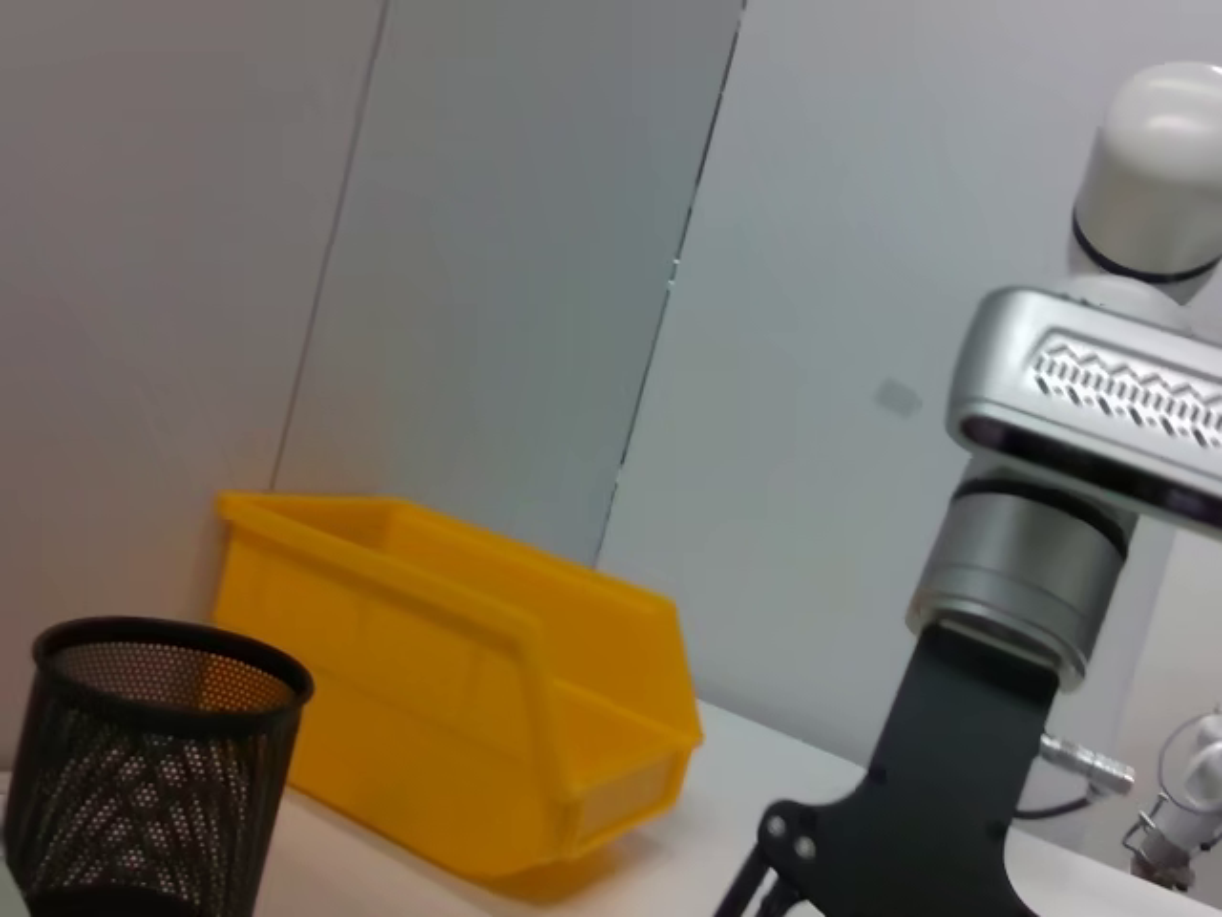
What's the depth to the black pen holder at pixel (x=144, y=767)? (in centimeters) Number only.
32.5

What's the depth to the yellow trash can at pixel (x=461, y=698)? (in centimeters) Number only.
48.8

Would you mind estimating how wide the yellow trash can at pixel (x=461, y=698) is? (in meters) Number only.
0.238

